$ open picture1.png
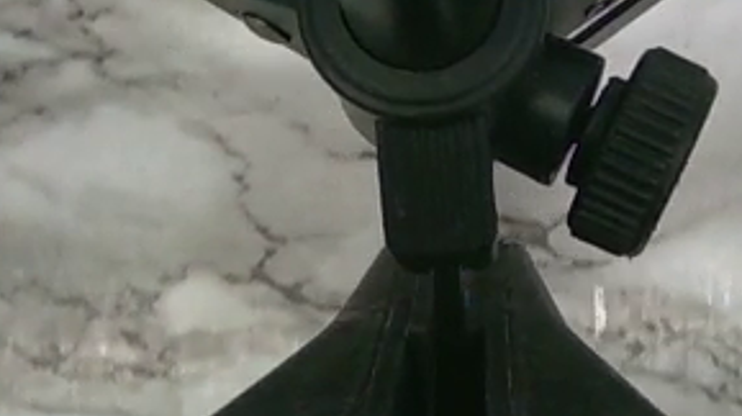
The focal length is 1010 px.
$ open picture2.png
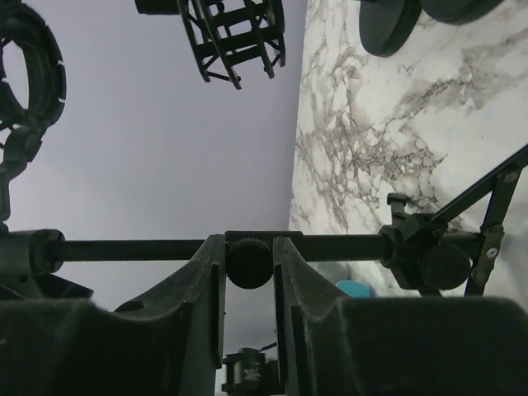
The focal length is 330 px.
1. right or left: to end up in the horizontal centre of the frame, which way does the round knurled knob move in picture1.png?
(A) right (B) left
B
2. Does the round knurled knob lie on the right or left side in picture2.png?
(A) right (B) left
A
